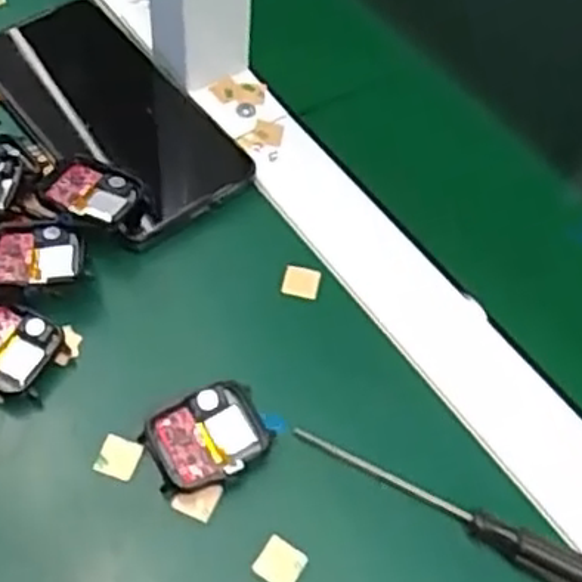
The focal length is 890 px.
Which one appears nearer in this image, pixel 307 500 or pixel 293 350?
pixel 307 500

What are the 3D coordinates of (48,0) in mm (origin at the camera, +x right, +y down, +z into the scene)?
(-143, -170, 499)

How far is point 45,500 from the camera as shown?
0.353 meters

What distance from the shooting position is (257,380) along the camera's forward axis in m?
0.391

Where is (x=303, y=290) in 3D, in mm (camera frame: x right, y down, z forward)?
(5, -1, 410)

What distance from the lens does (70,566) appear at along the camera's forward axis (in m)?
0.340

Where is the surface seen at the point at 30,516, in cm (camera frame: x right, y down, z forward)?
(-10.0, 8.5, 34.9)

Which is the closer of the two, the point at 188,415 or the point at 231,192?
the point at 188,415

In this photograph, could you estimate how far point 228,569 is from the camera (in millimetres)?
342

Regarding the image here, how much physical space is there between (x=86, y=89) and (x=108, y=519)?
22.5cm

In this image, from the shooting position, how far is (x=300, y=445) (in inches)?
14.48

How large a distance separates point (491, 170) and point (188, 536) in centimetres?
28.8

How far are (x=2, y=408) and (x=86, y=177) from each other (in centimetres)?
11.1

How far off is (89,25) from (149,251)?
157 mm

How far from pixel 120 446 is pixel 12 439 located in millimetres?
46

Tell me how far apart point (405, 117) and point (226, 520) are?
0.287 m

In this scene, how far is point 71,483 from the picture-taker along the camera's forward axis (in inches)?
14.05

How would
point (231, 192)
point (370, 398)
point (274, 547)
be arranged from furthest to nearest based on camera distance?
point (231, 192) > point (370, 398) > point (274, 547)

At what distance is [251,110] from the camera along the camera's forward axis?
46.2 centimetres

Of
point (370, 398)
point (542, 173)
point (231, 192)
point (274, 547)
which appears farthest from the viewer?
point (542, 173)

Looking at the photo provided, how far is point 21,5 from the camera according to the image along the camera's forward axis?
1.663ft

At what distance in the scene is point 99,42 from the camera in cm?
47.6

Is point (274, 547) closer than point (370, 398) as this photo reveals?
Yes
